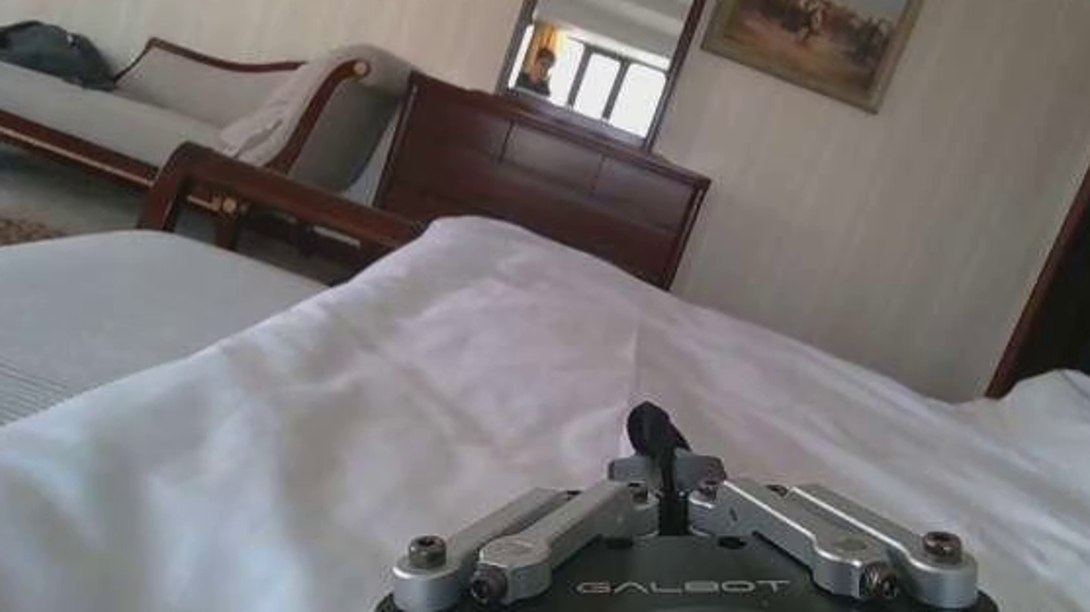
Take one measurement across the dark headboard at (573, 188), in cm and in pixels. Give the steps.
Real span ≈ 114.3 cm
Endpoints: (394, 140), (694, 221)
Span in pixels = √((694 - 394)² + (221 - 140)²) = 311 px
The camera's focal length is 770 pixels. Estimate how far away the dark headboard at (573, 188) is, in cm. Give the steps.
Depth = focal length · real span / span in pixels = 770 · 114.3 / 311 = 283.0 cm
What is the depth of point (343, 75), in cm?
252.9
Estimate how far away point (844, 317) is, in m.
3.430
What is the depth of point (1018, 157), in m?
3.322
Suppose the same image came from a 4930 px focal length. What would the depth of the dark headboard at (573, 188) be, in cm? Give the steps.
Depth = focal length · real span / span in pixels = 4930 · 114.3 / 311 = 1811.9 cm
